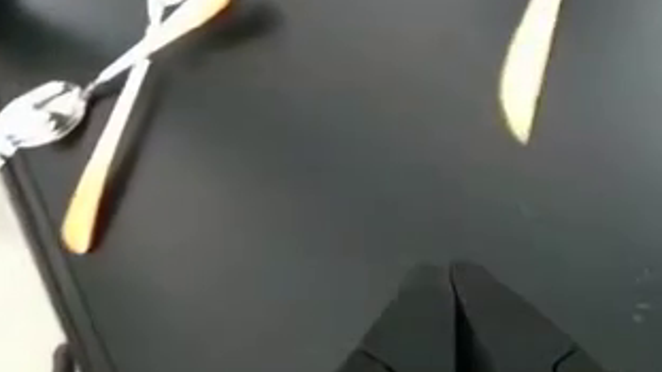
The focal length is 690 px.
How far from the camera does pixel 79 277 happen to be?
0.385m

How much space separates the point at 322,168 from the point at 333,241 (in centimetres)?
3.4

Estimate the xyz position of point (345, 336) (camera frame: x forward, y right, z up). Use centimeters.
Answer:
(30.2, 0.7, -6.5)

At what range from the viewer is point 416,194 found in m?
0.294

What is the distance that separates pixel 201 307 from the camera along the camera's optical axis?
0.342 meters

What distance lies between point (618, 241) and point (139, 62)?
25.7 cm

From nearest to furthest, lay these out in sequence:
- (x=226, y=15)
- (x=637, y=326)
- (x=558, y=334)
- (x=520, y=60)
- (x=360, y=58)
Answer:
(x=558, y=334)
(x=637, y=326)
(x=520, y=60)
(x=360, y=58)
(x=226, y=15)

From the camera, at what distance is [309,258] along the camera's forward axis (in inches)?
12.44

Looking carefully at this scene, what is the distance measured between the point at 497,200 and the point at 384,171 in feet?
0.172

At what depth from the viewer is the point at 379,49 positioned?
0.311 m

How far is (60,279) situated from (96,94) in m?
0.104

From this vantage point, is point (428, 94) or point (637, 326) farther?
point (428, 94)

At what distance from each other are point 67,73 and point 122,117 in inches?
2.49

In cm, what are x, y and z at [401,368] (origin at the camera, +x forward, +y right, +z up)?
(7.1, 0.7, -1.9)

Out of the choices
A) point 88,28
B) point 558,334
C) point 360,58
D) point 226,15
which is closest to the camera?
point 558,334

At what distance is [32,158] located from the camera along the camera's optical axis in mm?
416

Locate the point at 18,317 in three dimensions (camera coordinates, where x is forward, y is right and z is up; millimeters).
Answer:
(1497, -653, -276)

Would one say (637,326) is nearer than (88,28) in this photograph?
Yes

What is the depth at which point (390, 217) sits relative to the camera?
0.978 feet

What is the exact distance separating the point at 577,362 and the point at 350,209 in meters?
0.237

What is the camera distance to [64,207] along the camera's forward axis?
0.397 meters

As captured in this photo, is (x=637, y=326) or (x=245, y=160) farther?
(x=245, y=160)

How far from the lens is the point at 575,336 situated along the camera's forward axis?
25.5cm
